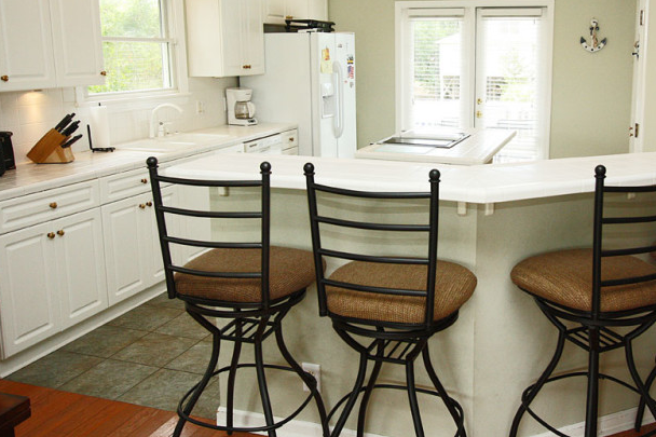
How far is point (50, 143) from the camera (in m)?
3.50
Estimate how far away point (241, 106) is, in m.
5.42
